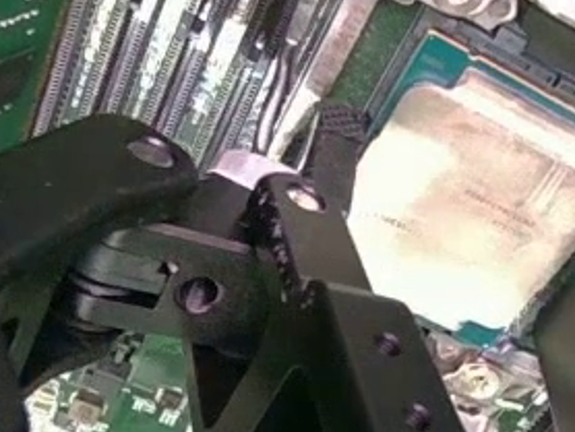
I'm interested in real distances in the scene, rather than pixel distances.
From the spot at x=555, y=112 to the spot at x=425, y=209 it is 3 centimetres.
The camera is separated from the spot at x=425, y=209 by 14 centimetres.
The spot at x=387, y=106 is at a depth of 14 centimetres.
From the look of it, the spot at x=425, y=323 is 16 centimetres from the camera.
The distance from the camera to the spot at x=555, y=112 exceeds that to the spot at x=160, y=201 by 4 centimetres.
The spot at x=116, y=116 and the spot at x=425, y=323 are 8 centimetres apart.
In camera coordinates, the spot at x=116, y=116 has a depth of 11 centimetres.
